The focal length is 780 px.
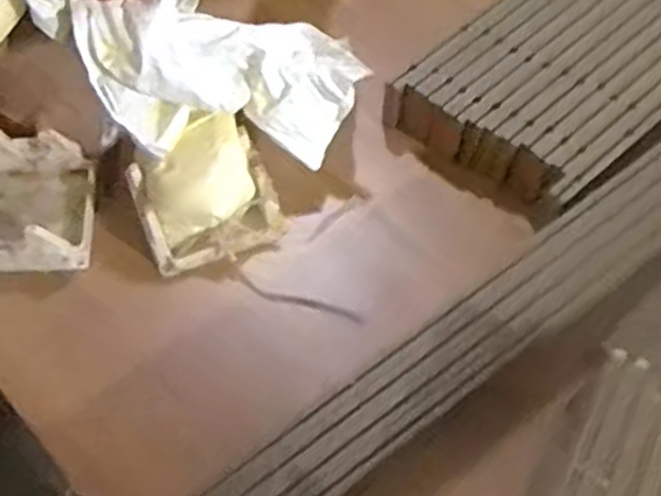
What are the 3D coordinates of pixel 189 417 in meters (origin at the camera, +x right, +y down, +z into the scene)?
(-0.111, 0.133, 0.606)

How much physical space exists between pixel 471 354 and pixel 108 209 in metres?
0.345

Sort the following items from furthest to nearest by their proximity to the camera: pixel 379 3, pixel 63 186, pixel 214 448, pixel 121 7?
pixel 379 3
pixel 63 186
pixel 214 448
pixel 121 7

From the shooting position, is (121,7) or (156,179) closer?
(121,7)

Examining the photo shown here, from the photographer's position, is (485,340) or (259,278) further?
(259,278)

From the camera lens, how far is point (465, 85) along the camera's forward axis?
667 millimetres

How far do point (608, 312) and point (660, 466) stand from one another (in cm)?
17.2

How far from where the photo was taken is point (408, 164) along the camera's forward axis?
709 mm

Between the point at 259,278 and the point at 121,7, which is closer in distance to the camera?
the point at 121,7

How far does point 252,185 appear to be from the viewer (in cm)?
63.4

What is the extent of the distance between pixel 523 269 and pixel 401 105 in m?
0.186

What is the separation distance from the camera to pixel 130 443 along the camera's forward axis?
0.595 m

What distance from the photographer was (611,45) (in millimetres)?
690

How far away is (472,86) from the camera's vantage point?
0.667m

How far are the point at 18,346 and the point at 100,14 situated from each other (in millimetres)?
266

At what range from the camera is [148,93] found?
1.870 ft

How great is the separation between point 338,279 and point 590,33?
313mm

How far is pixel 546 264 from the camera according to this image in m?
0.586

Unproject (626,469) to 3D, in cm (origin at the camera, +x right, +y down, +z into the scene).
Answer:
(17.1, 12.9, 46.2)

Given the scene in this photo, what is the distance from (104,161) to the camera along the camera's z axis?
2.282ft

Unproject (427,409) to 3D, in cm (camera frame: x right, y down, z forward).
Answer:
(6.6, 11.1, 53.8)

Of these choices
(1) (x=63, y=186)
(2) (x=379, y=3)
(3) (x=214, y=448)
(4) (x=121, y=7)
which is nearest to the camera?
(4) (x=121, y=7)

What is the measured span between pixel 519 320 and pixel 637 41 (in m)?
0.299
